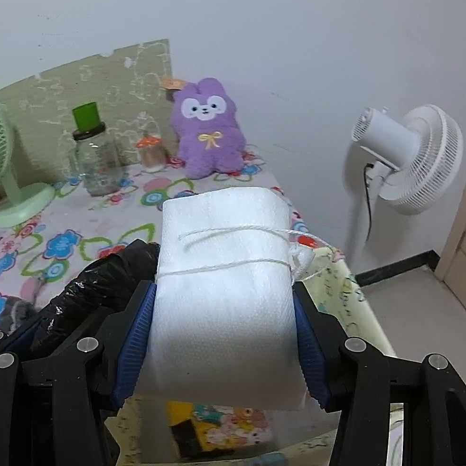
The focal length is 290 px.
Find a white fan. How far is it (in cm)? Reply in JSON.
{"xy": [419, 151], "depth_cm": 54.7}
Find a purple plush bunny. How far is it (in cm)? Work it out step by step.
Location: (211, 140)
Edge pixels: (177, 135), (235, 121)
Span in pixels = √((235 - 177)² + (135 - 121)²) = 60 px
Physical span ≈ 12.2 cm
Depth = focal length × physical span / span in pixels = 290 × 12.2 / 60 = 59.0 cm
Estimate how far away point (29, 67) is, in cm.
51.5
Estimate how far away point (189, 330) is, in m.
0.099
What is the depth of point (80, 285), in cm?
12.3
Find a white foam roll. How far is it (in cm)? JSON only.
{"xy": [222, 344], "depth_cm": 9.6}
